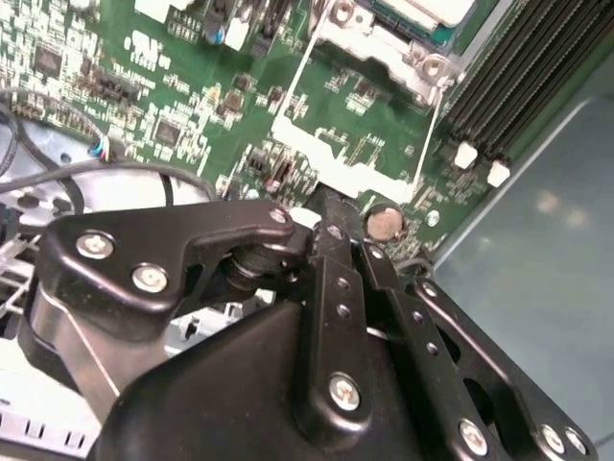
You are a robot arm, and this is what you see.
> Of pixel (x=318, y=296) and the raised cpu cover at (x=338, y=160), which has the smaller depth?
pixel (x=318, y=296)
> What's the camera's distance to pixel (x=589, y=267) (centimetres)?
22.3 centimetres
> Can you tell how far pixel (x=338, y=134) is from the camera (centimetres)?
18.9 centimetres
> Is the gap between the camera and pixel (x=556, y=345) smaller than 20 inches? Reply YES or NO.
YES
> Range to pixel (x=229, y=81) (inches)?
6.9 inches
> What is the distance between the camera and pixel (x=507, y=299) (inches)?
9.5 inches
